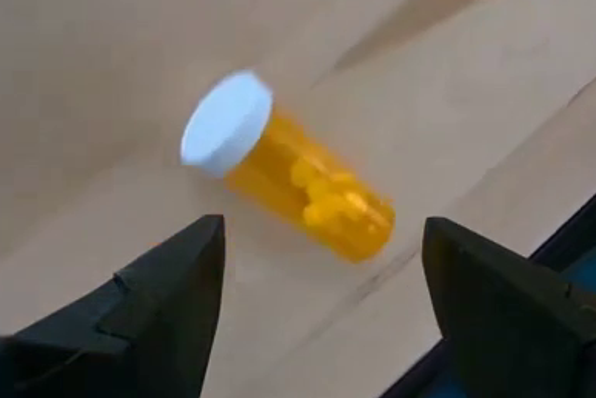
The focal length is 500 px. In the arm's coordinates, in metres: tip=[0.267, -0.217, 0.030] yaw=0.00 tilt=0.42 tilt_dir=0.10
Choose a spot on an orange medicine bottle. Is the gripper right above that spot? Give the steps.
Orange medicine bottle: pixel (301, 187)
Where the gripper would land: (284, 197)
Error right in the picture ≈ 0.004 m
Error up in the picture ≈ 0.002 m
Picture right, in the arm's axes = (cos(yaw), sin(yaw)) = (cos(0.00), sin(0.00)) = (1.000, 0.000)
Picture up, in the arm's axes = (-sin(yaw), cos(yaw)) = (0.000, 1.000)
Move = error right * picture right + error up * picture up = 0.004 * (1.000, 0.000) + 0.002 * (0.000, 1.000) = (0.004, 0.002) m
Target = tip + move = (0.267, -0.217) + (0.004, 0.002) = (0.271, -0.215) m
Length of the move = sqrt(0.004^2 + 0.002^2) = 0.004 m
Lined up (within 0.02 m)? 0.004 < 0.02, so yes
